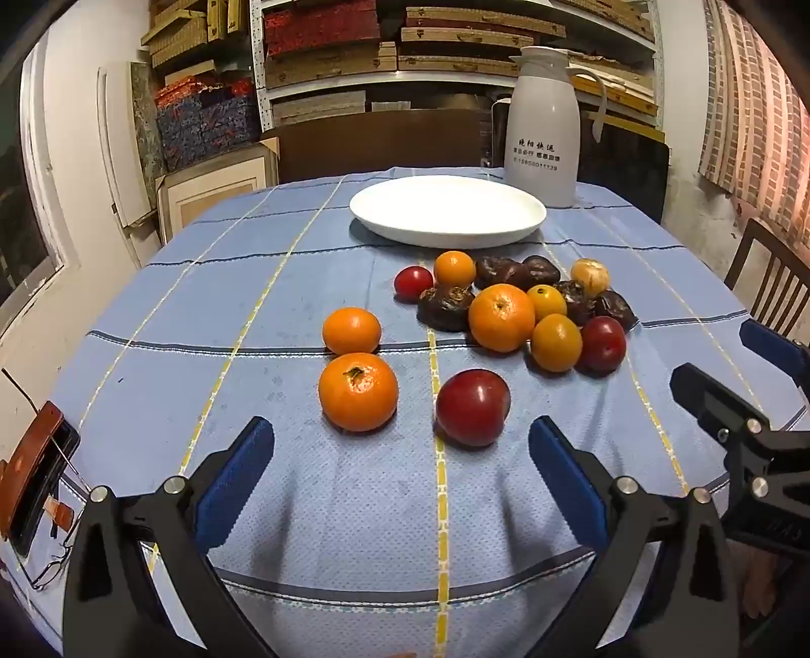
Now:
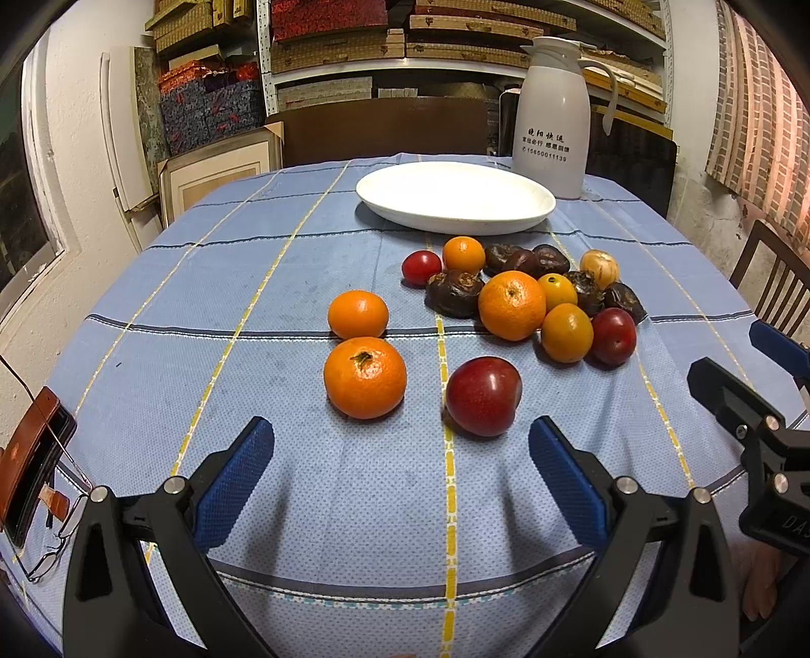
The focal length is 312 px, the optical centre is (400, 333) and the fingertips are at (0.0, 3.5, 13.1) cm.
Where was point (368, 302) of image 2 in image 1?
[361, 319]
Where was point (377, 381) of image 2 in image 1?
[369, 395]
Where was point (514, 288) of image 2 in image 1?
[502, 301]
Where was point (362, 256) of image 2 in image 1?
[356, 272]
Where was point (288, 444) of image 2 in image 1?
[285, 456]
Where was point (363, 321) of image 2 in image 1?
[356, 337]
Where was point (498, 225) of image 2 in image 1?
[490, 238]
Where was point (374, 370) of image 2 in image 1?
[366, 384]
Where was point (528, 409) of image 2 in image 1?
[518, 418]
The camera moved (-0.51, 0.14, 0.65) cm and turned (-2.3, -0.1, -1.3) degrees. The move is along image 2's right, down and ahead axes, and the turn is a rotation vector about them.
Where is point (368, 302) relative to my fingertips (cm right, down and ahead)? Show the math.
In image 1: (361, 319)
Lens distortion: small
Corrected for the turn = (361, 319) rotated by (2.3, 0.1, 1.3) degrees = (362, 306)
Parallax in x = 362 − 368 = -6 px, too small to triangulate
Estimated depth ≈ 19.8 cm
Right of the camera = (x − centre x) × depth / focal length = (368 − 400) × 19.8 / 312 = -2.0 cm
Down from the camera = (y − centre y) × depth / focal length = (302 − 333) × 19.8 / 312 = -2.0 cm
From the fingertips = (right, down, depth) − fingertips = (-2.0, -2.0, 19.8) − (0.0, 3.5, 13.1) = (-2.0, -5.5, 6.7) cm
If I closed now, would that point be between the fingertips? no
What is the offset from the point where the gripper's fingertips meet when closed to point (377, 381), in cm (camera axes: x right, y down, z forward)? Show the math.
In image 1: (369, 395)
Lens distortion: small
Corrected for the turn = (369, 395) rotated by (2.3, 0.1, 1.3) degrees = (369, 381)
Parallax in x = 369 − 377 = -8 px, too small to triangulate
Estimated depth ≈ 15.0 cm
Right of the camera = (x − centre x) × depth / focal length = (377 − 400) × 15.0 / 312 = -1.1 cm
Down from the camera = (y − centre y) × depth / focal length = (381 − 333) × 15.0 / 312 = 2.3 cm
From the fingertips = (right, down, depth) − fingertips = (-1.1, 2.3, 15.0) − (0.0, 3.5, 13.1) = (-1.1, -1.2, 1.9) cm
If I closed now, would that point be between the fingertips? no
